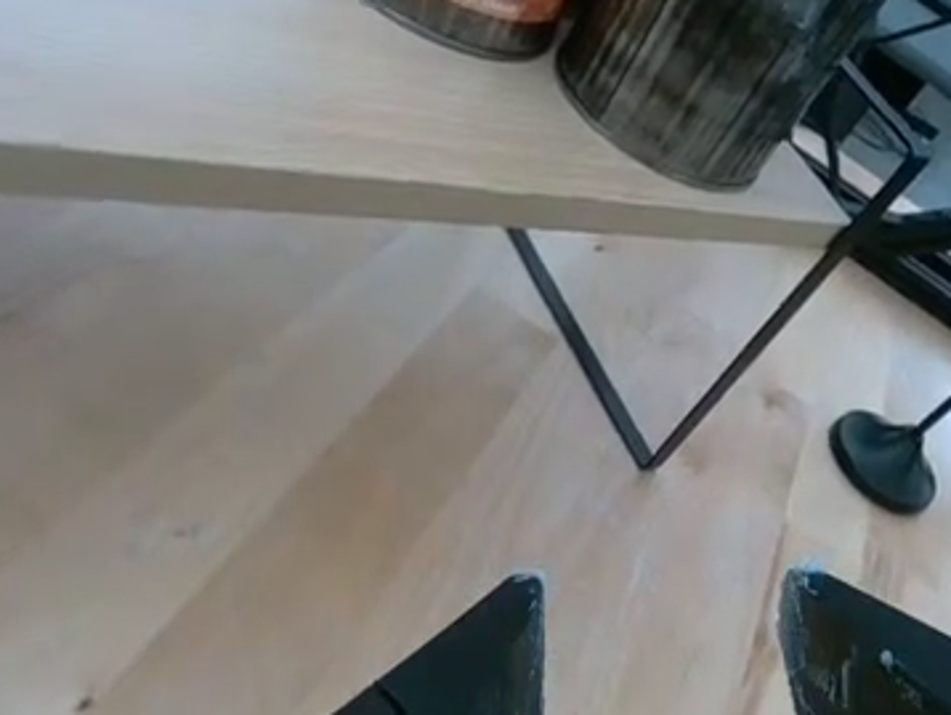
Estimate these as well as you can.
fingertip distance (the grey-topped jar located at (705, 49)) (millimetres): 177
